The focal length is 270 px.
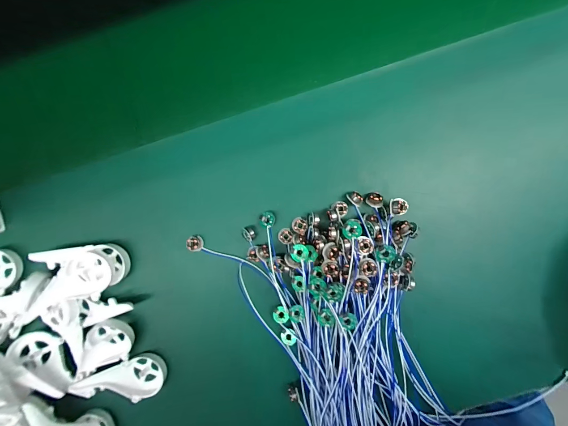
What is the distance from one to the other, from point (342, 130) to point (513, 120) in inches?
7.49

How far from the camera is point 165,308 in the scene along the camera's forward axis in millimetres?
331

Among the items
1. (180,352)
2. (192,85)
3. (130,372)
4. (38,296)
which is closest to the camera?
(38,296)

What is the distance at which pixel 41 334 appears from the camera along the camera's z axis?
0.30 m

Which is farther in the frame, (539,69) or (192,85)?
(192,85)

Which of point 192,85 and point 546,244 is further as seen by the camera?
point 192,85

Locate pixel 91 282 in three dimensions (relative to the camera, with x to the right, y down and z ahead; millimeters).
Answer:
(-206, 74, 298)

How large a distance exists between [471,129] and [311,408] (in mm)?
356

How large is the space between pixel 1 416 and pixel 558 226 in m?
0.61

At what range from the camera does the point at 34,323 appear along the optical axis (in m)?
0.31

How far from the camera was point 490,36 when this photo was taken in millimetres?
295

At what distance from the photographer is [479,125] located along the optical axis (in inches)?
12.31

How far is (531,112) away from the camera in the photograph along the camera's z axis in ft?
0.99

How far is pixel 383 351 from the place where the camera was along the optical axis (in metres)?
0.28

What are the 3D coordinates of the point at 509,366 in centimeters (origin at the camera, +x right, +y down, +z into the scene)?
(25.7, 17.5, 31.2)

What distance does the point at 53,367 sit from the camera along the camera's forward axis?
12.12 inches

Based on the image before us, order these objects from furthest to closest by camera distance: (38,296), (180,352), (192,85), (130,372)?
(192,85) > (180,352) > (130,372) > (38,296)

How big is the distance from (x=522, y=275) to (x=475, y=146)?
15.2 centimetres

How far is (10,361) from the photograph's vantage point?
292 mm

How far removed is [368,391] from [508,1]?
1.33m

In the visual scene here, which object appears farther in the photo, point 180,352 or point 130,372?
point 180,352

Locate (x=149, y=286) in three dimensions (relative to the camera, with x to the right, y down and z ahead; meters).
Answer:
(-0.155, 0.084, 0.321)

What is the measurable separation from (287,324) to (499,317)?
0.811ft
